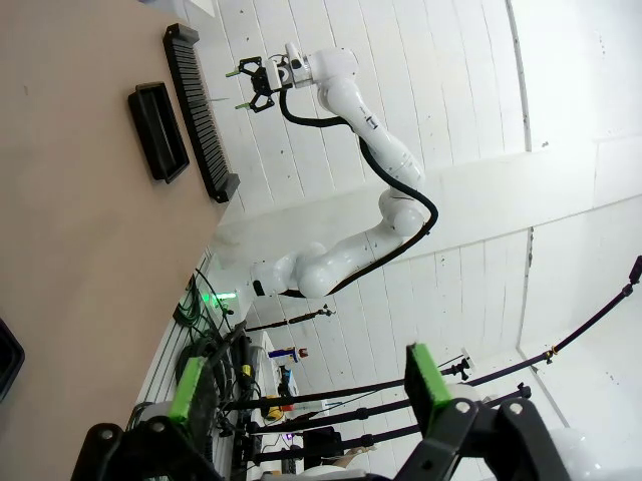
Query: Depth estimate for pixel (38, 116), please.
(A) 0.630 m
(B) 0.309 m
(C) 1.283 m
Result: B
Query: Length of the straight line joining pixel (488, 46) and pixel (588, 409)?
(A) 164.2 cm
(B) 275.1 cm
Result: B
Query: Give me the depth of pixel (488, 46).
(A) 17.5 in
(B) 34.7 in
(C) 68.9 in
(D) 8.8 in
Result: C
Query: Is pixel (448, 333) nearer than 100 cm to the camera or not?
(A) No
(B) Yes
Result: A
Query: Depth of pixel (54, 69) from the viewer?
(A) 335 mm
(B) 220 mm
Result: A
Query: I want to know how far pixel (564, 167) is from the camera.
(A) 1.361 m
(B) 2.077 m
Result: B
